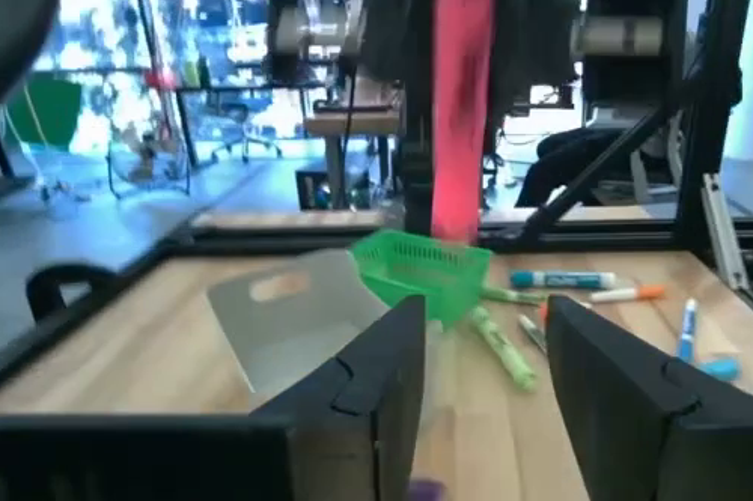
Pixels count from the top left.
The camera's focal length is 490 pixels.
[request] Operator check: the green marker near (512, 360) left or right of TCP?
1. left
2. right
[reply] 2
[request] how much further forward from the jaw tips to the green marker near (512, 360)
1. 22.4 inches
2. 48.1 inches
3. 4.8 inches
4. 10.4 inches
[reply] 4
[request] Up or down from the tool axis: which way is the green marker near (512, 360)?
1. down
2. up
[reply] 1
